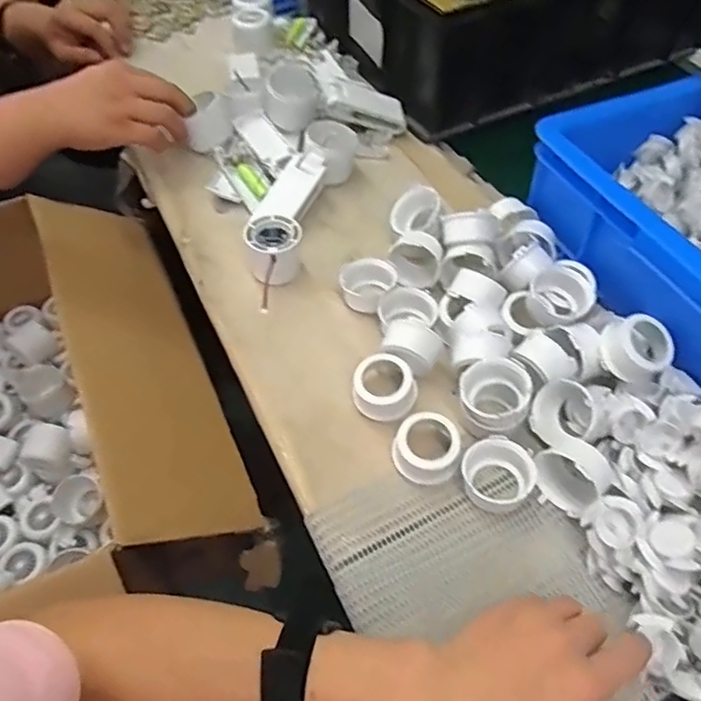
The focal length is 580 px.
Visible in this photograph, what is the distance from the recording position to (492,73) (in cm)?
68.5

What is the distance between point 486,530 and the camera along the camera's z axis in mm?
429

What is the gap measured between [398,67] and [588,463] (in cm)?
54.2

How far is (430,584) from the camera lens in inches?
15.97

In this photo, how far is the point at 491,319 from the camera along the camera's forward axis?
0.486 m

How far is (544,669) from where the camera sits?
0.292 metres

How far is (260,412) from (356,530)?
0.421 ft

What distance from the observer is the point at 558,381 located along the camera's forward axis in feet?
1.522

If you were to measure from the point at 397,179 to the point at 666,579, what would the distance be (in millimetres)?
491

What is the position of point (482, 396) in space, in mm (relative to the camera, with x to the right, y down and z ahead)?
(113, 40, 497)

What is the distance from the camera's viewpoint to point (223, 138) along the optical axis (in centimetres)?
69.0

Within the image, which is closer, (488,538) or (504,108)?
(488,538)

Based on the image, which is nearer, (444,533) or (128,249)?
(444,533)

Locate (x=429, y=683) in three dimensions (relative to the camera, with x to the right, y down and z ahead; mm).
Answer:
(41, 171, 293)

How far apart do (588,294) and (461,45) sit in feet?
1.107

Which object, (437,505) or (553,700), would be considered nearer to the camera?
(553,700)

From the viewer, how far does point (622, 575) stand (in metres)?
0.391

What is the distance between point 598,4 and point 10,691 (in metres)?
0.828

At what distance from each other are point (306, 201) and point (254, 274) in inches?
4.07

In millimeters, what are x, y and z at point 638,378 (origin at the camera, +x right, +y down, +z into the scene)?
(238, 23, 478)

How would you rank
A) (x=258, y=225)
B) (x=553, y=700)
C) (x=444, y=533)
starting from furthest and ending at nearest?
1. (x=258, y=225)
2. (x=444, y=533)
3. (x=553, y=700)

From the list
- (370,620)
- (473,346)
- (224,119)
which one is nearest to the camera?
(370,620)

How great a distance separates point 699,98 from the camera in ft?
1.903
